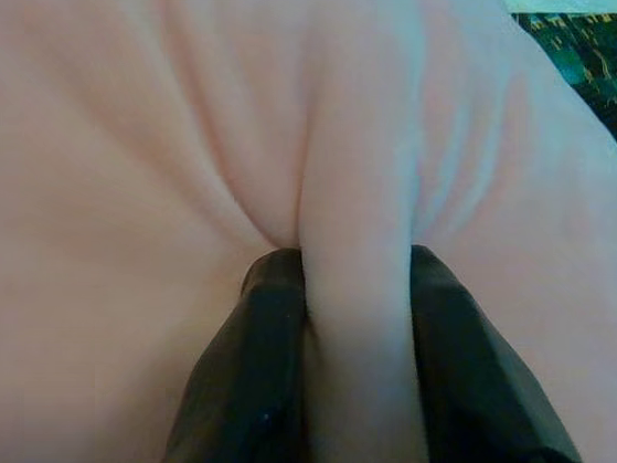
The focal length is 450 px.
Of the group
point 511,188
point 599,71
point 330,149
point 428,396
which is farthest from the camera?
point 599,71

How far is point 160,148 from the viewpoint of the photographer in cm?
10.1

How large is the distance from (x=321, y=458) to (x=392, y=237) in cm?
3.8

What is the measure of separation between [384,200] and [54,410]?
7.0cm

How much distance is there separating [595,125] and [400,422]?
5.20 inches

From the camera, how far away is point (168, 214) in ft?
0.32

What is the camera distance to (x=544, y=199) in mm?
122

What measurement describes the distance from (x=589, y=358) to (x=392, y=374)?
0.06 meters

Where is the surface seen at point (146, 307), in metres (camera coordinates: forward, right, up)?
(0.092, -0.033, -0.015)

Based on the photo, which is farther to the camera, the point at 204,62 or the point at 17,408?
the point at 204,62

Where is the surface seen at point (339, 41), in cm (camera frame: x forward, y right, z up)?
(10.4, 0.7, 4.4)

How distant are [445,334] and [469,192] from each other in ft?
0.19

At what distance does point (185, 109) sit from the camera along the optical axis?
0.10 meters

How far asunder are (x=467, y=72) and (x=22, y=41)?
0.365 ft

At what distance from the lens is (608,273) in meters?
0.12

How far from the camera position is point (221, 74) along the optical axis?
104 millimetres

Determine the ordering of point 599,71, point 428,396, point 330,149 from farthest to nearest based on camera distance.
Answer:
point 599,71, point 330,149, point 428,396

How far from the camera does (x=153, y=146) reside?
10.1cm

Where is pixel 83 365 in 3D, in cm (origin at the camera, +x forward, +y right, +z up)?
(8.5, -4.2, -2.5)

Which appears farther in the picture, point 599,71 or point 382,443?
point 599,71

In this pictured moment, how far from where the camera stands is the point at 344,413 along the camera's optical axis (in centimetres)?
7.0

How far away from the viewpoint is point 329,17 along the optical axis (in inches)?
4.21

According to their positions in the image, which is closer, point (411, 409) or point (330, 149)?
point (411, 409)
